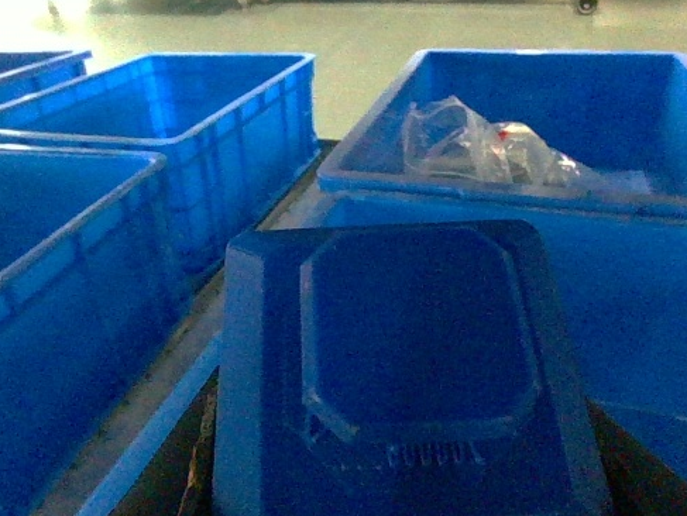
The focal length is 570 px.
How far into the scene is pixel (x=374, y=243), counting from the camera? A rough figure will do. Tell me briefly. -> The camera depth at pixel (x=374, y=243) is 8 centimeters.
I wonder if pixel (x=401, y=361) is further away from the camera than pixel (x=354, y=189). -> no
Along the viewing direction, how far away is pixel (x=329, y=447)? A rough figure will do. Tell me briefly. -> Pixel (x=329, y=447) lies at roughly 6 centimeters from the camera.
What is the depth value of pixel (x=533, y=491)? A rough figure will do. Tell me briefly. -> Pixel (x=533, y=491) has a depth from the camera of 6 centimeters.
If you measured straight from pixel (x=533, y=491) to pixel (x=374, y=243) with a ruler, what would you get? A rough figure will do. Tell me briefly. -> The distance of pixel (x=533, y=491) from pixel (x=374, y=243) is about 4 centimeters.
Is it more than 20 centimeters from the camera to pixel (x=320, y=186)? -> yes
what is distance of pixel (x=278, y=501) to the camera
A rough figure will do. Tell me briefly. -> The camera depth at pixel (x=278, y=501) is 6 centimeters.
